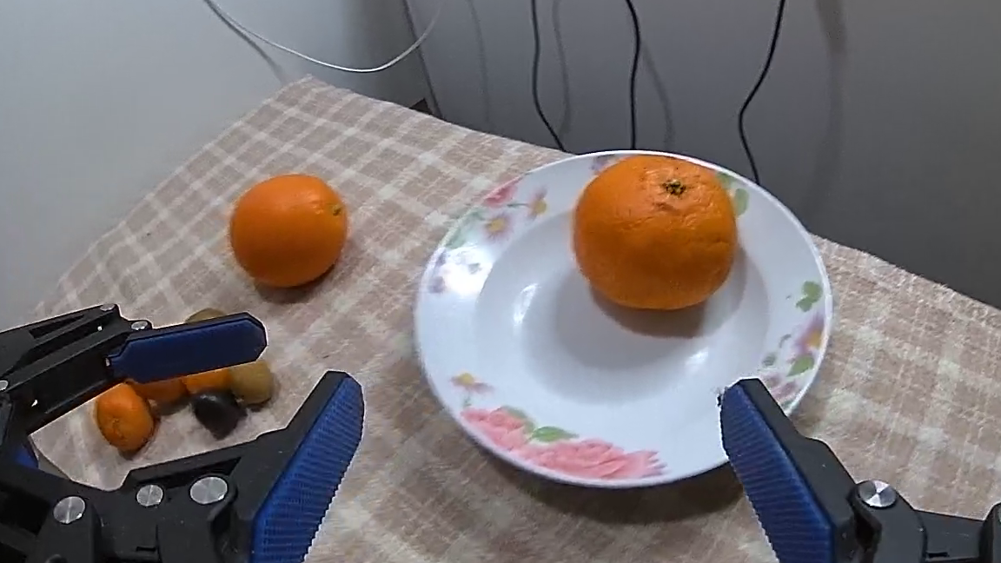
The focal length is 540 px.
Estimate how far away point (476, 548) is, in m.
0.181
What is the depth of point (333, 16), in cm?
53.0
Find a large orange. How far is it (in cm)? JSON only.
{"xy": [652, 222], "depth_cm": 20.7}
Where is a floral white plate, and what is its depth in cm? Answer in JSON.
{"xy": [589, 391], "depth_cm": 21.8}
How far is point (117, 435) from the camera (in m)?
0.207
